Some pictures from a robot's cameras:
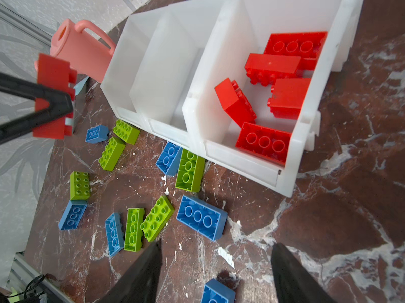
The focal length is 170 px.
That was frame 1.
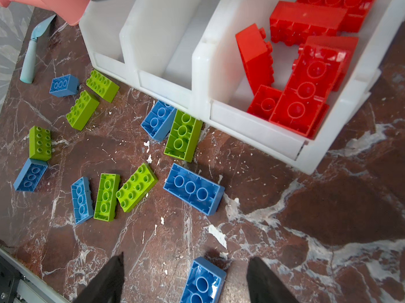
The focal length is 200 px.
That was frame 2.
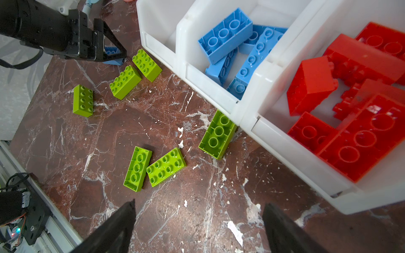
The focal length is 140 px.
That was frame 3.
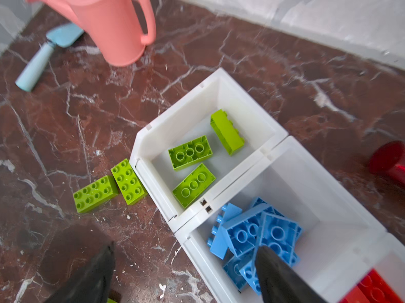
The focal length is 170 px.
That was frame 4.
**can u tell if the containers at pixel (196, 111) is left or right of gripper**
right

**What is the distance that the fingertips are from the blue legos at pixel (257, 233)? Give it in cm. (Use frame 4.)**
14.3 centimetres

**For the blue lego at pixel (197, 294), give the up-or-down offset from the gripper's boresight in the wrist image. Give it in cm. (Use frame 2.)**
down 11.5 centimetres

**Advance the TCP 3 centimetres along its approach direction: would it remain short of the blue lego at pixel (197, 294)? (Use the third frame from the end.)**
yes

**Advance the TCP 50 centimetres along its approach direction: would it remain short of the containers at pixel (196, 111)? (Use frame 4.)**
no

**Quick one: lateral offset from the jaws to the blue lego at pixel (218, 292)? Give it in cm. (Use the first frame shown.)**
right 0.6 centimetres

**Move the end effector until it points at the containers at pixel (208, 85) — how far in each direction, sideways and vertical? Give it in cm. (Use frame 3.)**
right 1.7 centimetres and up 4.8 centimetres

